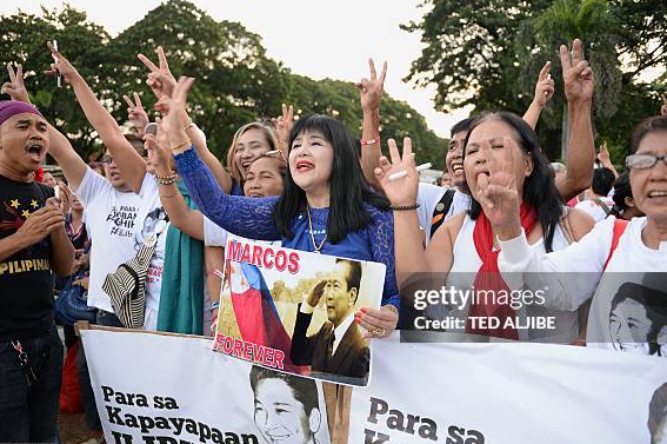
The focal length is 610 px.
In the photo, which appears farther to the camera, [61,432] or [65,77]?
[61,432]

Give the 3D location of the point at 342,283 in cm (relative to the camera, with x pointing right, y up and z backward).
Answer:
(4, -24, -238)

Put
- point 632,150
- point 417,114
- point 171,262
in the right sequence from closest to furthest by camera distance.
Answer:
point 632,150, point 171,262, point 417,114

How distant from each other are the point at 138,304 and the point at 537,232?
2188mm

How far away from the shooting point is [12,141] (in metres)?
2.95

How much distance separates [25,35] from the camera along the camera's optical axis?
2756 cm

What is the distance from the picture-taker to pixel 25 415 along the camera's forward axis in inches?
112

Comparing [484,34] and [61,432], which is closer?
[61,432]

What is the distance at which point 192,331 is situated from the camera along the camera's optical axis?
337 cm

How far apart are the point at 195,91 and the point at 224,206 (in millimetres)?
29744

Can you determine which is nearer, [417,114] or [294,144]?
[294,144]

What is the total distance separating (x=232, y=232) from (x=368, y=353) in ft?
2.94

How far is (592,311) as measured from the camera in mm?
2141

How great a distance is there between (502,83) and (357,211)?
99.5 ft

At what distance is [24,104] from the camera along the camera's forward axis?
3106 millimetres

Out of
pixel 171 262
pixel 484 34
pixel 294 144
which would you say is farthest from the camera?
pixel 484 34

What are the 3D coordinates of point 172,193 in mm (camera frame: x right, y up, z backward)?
(-791, 138, -3017)

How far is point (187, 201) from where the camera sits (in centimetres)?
347

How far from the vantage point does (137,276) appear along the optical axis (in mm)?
3413

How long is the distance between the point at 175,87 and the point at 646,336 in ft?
7.54

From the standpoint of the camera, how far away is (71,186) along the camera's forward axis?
383cm

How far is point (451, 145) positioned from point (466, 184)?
0.85 metres

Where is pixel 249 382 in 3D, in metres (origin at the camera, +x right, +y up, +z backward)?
(-0.37, -0.71, -2.73)
